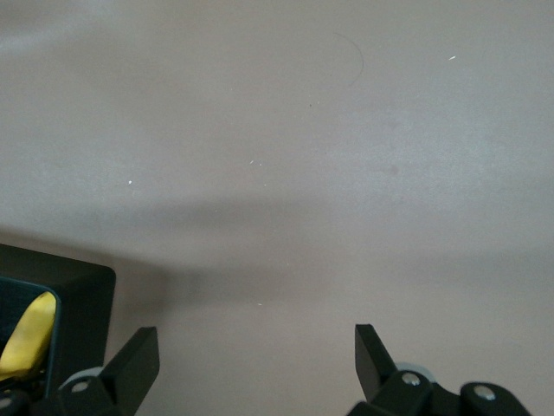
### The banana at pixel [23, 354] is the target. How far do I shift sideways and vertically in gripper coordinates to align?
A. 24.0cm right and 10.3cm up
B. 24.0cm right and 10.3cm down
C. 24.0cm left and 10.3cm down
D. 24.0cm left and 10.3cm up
C. 24.0cm left and 10.3cm down

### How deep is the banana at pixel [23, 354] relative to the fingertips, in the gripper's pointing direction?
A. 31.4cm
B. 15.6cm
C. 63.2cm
B. 15.6cm

